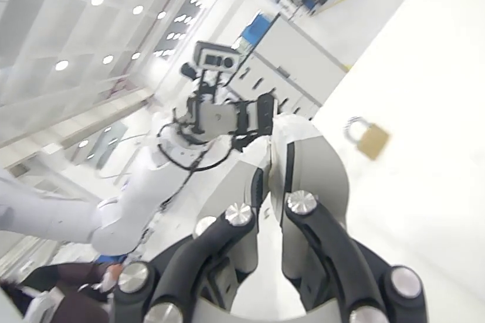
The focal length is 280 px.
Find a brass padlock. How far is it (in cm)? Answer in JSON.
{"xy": [375, 139], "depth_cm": 38.9}
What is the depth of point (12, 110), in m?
3.945
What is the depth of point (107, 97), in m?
6.280
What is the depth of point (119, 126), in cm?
607.5
